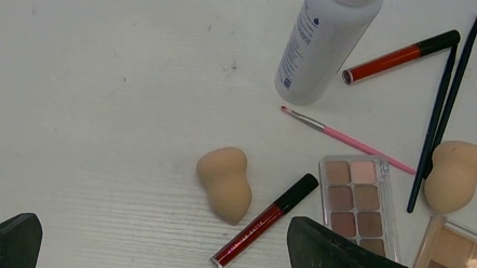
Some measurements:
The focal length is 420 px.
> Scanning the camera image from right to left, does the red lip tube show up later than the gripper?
no
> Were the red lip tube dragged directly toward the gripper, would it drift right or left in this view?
left
